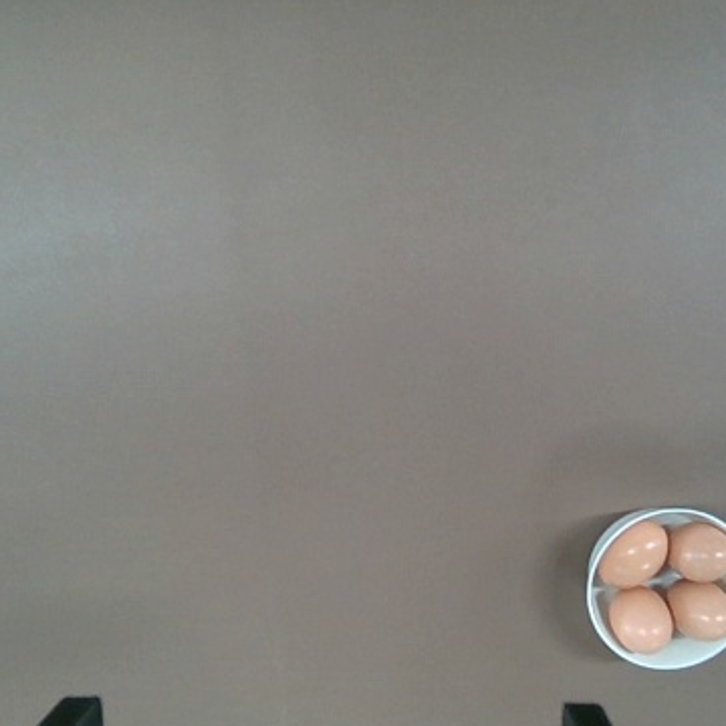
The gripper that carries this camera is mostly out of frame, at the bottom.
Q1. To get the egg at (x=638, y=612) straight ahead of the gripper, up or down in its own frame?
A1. Down

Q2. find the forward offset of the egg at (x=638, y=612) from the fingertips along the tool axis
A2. 37.0 cm

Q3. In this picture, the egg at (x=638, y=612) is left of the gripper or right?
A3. Right

